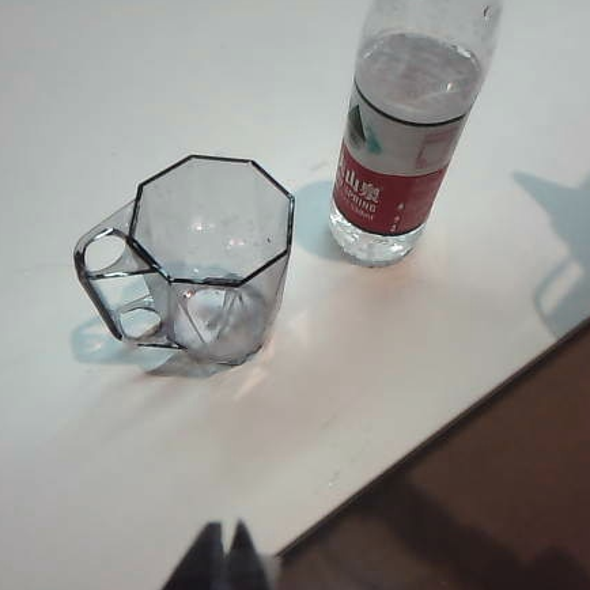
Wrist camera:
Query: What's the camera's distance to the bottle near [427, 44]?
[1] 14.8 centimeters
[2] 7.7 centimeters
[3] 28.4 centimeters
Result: 3
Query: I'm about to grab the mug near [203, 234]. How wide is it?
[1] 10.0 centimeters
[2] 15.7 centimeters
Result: 1
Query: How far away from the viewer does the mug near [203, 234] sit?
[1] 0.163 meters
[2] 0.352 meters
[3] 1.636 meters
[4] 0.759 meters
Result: 2
